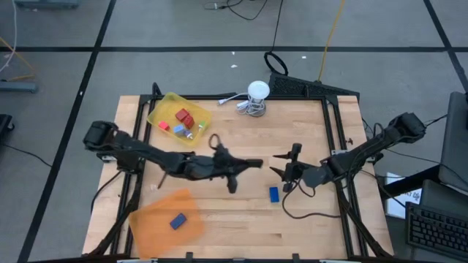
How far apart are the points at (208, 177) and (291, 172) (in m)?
0.271
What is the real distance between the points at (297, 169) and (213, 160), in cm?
27.4
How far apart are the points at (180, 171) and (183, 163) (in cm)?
2.7
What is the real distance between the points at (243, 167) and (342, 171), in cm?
31.8
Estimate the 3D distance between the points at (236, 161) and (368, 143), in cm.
42.1
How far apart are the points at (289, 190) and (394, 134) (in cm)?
36.4
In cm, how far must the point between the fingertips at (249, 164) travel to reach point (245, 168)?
2.7
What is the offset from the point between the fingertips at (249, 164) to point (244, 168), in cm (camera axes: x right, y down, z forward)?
-1.9, 1.2, -2.1
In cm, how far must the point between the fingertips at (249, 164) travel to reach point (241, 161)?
3.1
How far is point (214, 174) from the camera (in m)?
0.756
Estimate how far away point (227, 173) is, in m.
0.770
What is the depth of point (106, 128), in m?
0.688
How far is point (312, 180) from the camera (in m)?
0.704
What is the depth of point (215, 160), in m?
0.759
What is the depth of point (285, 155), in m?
0.828
